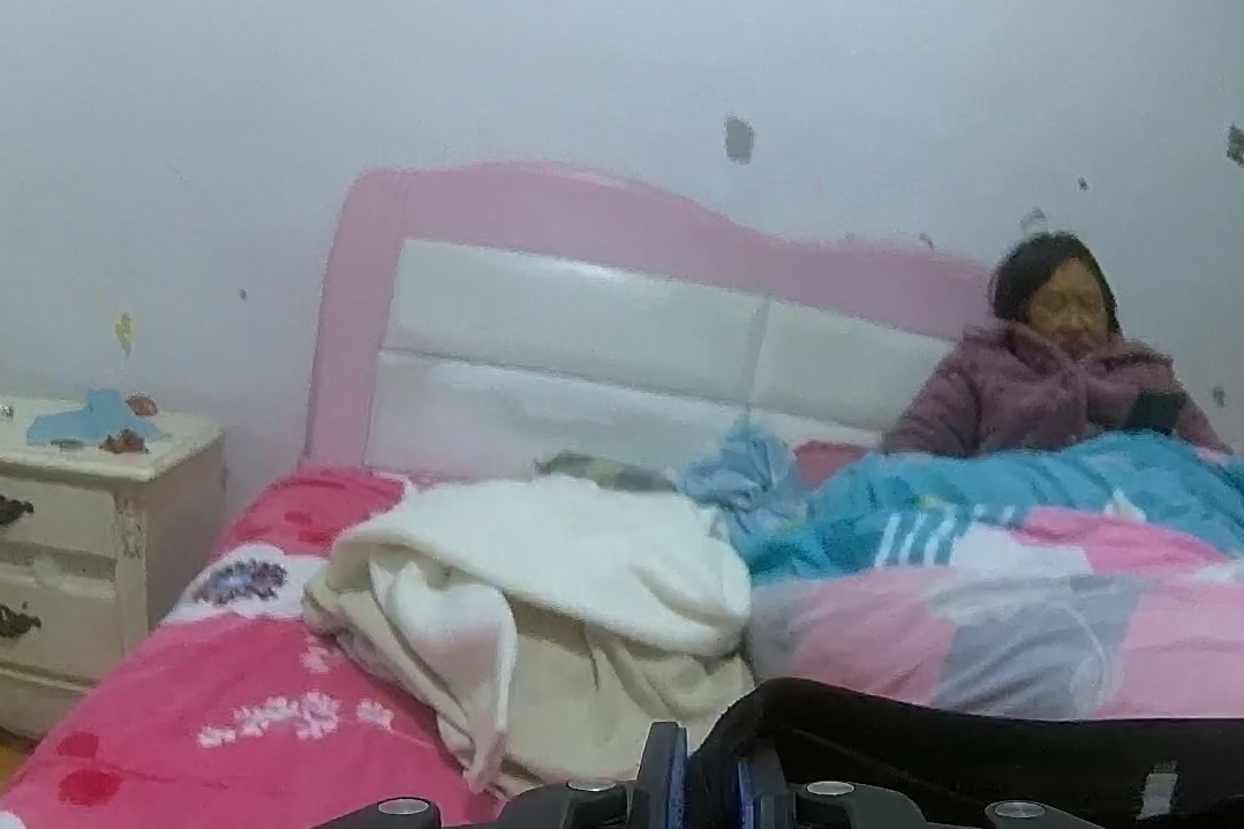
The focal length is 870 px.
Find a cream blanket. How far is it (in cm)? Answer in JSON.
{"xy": [558, 616], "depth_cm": 76.5}
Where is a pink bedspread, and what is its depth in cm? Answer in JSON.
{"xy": [232, 736], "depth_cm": 61.9}
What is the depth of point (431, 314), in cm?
132.0
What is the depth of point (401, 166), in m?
1.295
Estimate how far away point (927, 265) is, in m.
1.468
